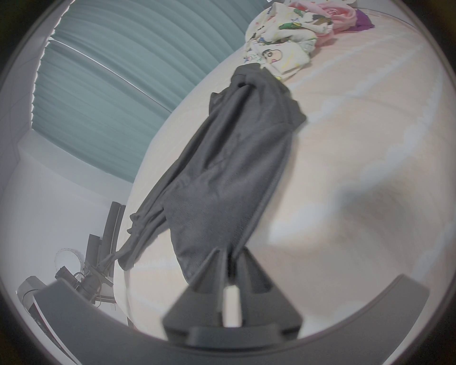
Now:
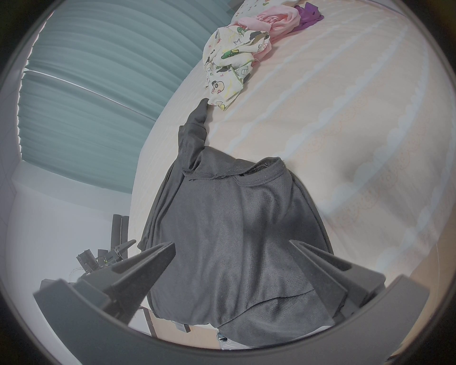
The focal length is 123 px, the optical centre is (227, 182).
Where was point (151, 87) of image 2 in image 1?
[174, 77]
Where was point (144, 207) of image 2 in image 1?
[140, 201]
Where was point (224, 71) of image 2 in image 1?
[279, 43]
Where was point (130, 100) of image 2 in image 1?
[150, 87]
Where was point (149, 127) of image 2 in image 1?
[164, 117]
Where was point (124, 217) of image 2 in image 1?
[122, 206]
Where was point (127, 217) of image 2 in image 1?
[124, 206]
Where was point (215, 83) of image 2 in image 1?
[268, 51]
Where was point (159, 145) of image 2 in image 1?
[173, 131]
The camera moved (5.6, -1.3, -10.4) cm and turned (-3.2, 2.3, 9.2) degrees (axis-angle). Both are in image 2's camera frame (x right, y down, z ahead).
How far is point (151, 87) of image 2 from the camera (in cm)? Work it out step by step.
Match in image 1: (174, 77)
Lens distortion: too large to triangulate
Depth ≈ 103.1 cm
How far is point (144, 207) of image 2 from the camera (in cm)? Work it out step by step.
Match in image 1: (140, 201)
Lens distortion: too large to triangulate
Depth ≈ 49.2 cm
